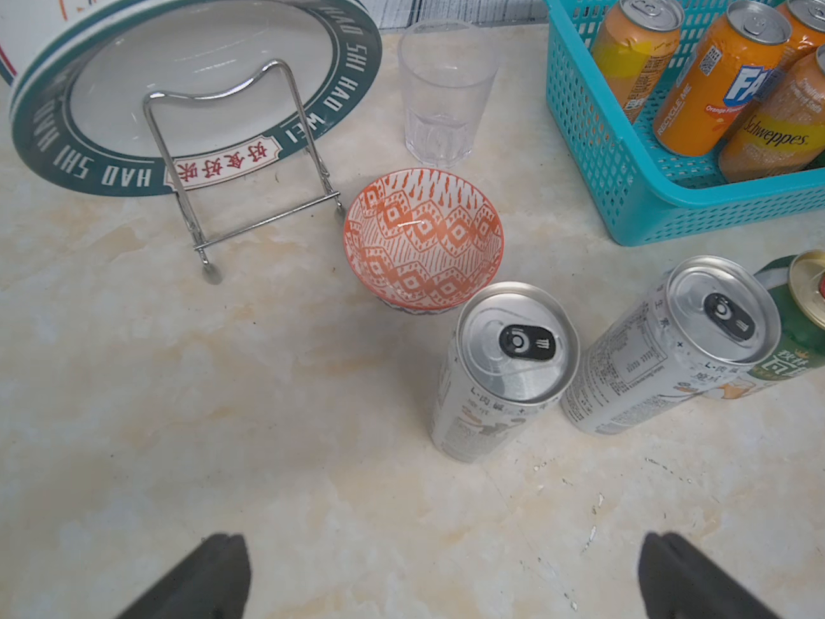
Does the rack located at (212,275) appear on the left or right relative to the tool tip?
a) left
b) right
a)
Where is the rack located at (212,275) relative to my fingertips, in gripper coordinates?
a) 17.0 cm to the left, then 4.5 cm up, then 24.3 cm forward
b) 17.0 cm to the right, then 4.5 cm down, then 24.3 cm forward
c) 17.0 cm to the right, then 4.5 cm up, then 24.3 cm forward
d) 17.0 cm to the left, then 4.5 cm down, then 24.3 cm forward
d)
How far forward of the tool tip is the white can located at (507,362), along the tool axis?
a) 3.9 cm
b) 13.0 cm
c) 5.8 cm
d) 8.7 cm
d)
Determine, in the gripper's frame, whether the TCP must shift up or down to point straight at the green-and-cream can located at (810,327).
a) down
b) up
a)
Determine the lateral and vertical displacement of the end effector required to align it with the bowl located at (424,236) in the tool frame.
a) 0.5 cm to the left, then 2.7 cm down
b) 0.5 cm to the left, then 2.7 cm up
a)
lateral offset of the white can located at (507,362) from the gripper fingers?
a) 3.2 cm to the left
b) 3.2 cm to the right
b)
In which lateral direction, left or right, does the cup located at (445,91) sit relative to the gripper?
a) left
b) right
b)
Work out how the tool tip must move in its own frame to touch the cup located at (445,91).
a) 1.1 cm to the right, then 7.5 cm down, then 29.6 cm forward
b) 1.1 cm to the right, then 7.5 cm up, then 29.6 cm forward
b)
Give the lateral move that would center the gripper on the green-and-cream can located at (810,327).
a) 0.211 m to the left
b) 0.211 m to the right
b)
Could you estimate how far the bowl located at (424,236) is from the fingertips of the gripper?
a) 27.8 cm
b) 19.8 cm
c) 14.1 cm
a)
